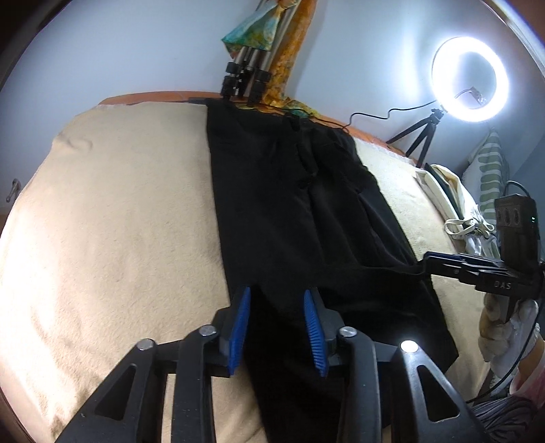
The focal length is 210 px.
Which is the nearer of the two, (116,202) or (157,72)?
(116,202)

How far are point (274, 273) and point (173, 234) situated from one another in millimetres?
80

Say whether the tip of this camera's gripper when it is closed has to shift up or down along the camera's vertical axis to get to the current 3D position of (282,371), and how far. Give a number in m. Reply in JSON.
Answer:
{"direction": "down", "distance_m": 0.049}

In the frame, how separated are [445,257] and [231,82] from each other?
15.64 inches

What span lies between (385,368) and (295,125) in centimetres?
28.5

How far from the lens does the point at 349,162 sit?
24.3 cm

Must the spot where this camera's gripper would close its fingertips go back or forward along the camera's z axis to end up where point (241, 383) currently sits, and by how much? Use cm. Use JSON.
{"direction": "back", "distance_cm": 2.7}

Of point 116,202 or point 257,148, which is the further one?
point 257,148

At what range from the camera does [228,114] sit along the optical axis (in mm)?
261

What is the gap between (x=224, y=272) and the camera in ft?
0.47

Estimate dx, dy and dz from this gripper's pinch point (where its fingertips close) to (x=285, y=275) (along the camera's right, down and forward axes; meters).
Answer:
(0.008, -0.007, 0.015)

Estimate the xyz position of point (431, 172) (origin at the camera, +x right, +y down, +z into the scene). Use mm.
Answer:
(373, -151, 384)

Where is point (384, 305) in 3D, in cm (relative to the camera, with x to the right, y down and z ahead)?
(8.6, 5.4, 14.3)

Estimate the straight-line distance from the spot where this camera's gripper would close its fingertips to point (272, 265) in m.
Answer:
0.02

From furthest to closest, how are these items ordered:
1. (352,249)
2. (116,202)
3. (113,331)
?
(352,249), (116,202), (113,331)

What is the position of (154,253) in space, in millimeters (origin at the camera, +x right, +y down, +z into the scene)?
(-86, 12, 132)

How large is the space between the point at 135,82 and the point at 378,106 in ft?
1.82

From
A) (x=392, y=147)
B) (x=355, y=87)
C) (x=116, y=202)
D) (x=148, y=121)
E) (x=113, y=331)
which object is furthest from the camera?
(x=392, y=147)

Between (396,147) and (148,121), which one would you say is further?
(396,147)

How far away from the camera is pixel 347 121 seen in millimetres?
447

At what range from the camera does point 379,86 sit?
35.6 cm

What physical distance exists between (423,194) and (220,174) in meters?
0.43

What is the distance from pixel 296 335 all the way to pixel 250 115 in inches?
11.70

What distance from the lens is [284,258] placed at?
0.15 m

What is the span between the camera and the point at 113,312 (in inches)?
3.89

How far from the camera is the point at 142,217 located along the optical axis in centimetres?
14.3

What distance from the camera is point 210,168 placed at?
19.0cm
